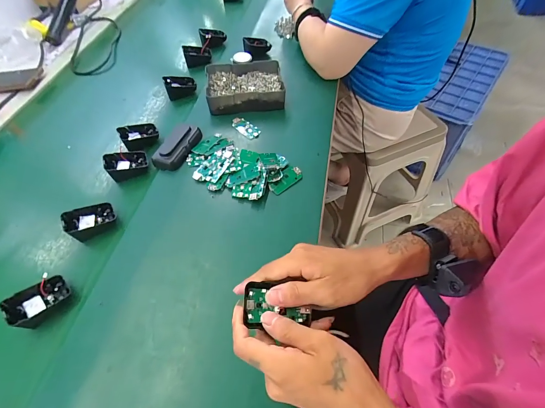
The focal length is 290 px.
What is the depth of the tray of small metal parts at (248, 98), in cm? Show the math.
Edges: (206, 91), (284, 84)
Physical size ≈ 16.7 cm
Apparent size = sqrt((284 - 206)^2 + (91 - 84)^2) = 78 px
Depth = focal length * physical size / apparent size = 290 * 16.7 / 78 = 62.1 cm
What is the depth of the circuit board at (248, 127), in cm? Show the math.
Edges: (232, 120), (258, 136)
Physical size ≈ 6.1 cm
Apparent size = sqrt((258 - 232)^2 + (136 - 120)^2) = 31 px
Depth = focal length * physical size / apparent size = 290 * 6.1 / 31 = 57.1 cm
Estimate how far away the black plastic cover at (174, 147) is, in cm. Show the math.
Edges: (194, 126), (160, 169)
Physical size ≈ 10.0 cm
Apparent size = sqrt((194 - 160)^2 + (169 - 126)^2) = 55 px
Depth = focal length * physical size / apparent size = 290 * 10.0 / 55 = 52.7 cm
